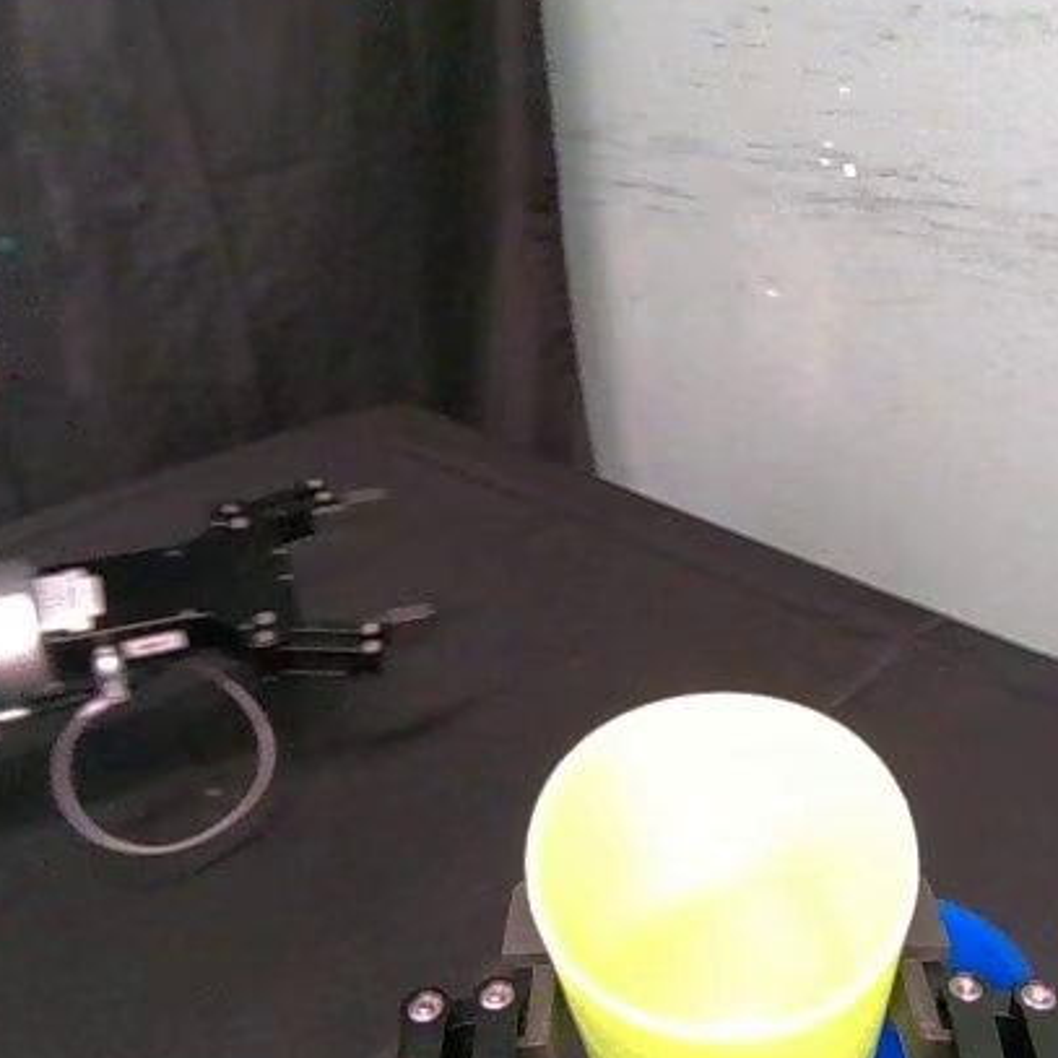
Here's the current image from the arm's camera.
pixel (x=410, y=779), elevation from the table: 0.0 centimetres
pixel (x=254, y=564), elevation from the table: 11.2 centimetres
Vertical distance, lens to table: 31.8 centimetres
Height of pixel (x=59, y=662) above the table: 10.0 centimetres
